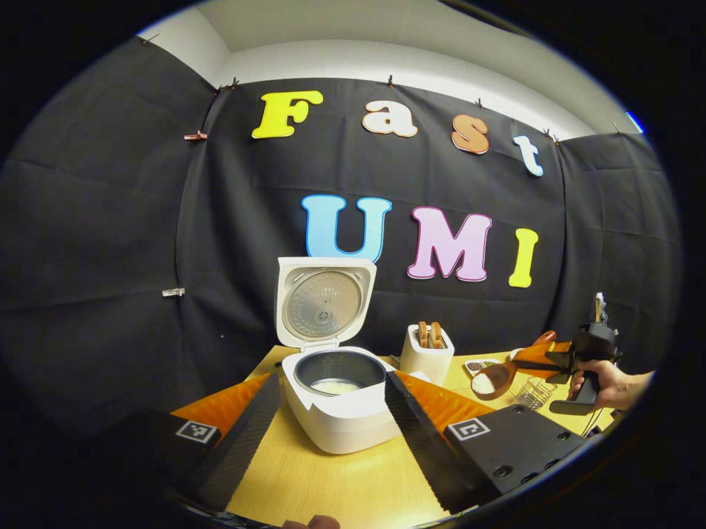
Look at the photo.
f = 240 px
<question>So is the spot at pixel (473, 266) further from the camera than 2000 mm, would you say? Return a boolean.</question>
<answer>False</answer>
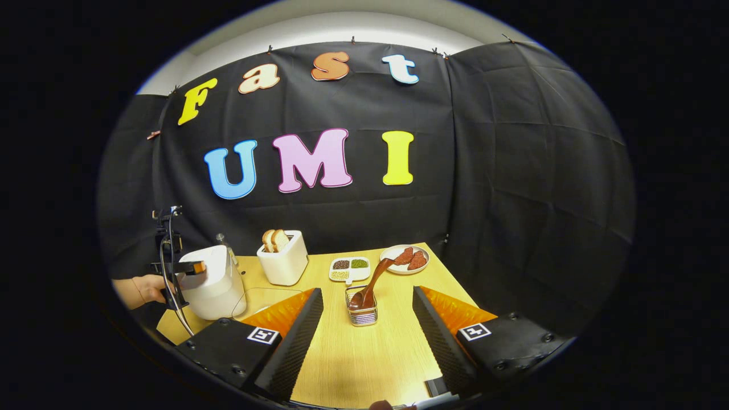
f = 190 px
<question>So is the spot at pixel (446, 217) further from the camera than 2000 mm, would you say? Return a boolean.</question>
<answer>False</answer>
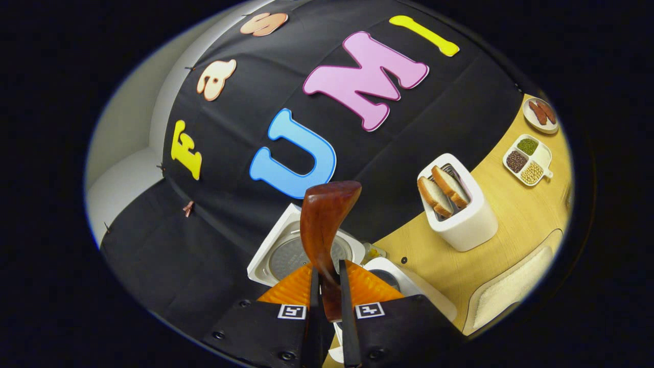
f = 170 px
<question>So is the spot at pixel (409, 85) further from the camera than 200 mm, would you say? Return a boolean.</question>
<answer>True</answer>
